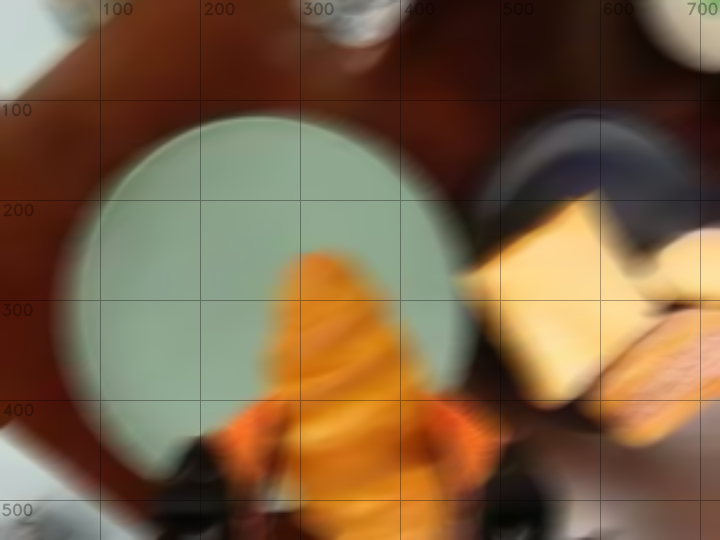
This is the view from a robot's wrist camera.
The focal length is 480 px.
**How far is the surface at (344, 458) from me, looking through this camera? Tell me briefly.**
The depth is 15.8 cm.

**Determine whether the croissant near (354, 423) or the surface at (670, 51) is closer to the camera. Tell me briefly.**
The croissant near (354, 423) is nearer the lens.

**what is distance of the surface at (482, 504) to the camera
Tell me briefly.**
I'd estimate 12.5 cm.

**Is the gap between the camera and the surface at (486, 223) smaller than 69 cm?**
yes

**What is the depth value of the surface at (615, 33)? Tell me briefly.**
It's about 42.7 cm away.

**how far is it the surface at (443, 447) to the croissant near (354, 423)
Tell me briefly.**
Around 3.5 cm, point to point.

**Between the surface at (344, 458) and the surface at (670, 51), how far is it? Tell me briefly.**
Roughly 46.7 cm in a straight line.

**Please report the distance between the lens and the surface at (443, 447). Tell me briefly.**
Close to 16.7 cm.

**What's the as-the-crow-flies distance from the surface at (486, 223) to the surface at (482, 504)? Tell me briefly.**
I'd say 26.6 cm.

